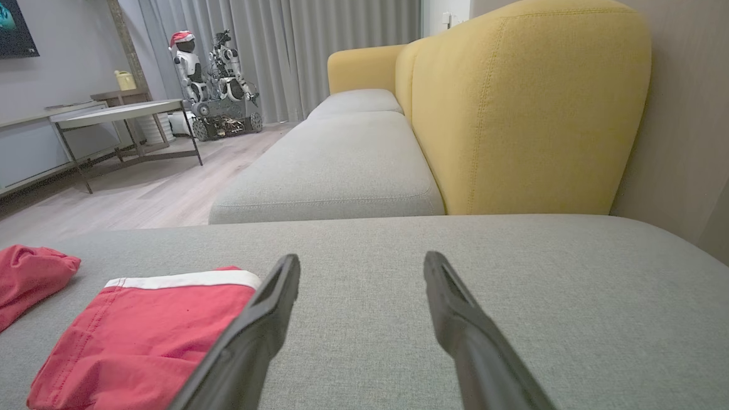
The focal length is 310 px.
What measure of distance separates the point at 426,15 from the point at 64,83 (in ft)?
10.30

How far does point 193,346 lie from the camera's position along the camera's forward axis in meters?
0.23

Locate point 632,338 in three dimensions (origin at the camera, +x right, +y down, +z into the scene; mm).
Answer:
(228, 113, 249)

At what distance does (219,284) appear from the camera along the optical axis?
290 millimetres

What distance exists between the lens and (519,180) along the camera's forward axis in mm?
591

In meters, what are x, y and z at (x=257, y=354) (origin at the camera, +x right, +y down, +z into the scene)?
(-0.025, 0.035, 0.069)

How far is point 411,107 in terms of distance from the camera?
5.319 feet

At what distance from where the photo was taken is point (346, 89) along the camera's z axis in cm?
291.3

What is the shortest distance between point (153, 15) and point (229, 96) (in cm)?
132.7

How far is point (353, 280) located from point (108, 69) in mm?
3802

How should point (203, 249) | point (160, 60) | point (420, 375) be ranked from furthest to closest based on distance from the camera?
point (160, 60), point (203, 249), point (420, 375)

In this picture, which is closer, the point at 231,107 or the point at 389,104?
the point at 389,104

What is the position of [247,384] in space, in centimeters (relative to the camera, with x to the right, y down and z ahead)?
(-2.5, 3.9, 6.2)

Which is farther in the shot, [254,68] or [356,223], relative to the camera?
[254,68]

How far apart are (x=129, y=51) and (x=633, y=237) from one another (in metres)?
3.92

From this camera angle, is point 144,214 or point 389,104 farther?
point 389,104

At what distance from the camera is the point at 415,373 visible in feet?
0.76

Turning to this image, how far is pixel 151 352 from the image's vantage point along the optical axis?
0.22 meters

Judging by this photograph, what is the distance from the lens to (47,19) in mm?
2354

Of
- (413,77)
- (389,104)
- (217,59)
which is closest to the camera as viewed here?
(413,77)

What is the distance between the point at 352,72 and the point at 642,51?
2564 millimetres

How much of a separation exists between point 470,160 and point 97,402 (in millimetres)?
615

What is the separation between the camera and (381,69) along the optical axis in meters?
2.76
